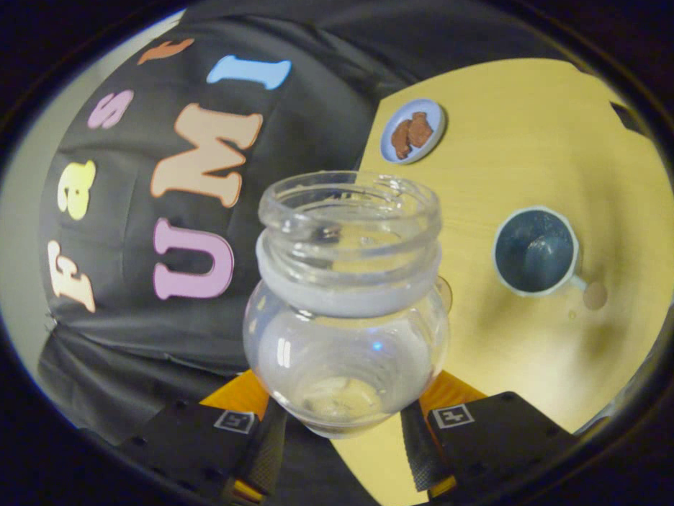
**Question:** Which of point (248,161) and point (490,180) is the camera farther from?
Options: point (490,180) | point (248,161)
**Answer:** point (248,161)

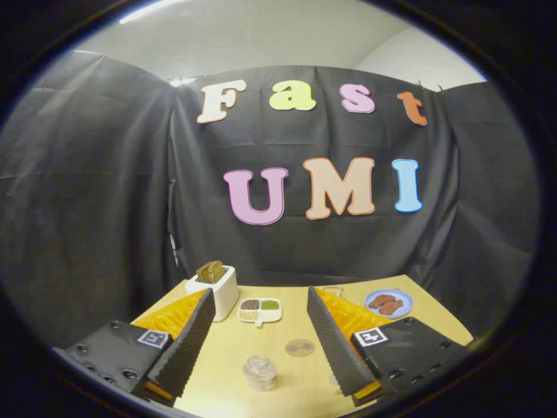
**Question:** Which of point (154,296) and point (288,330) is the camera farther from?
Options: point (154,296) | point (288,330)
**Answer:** point (154,296)

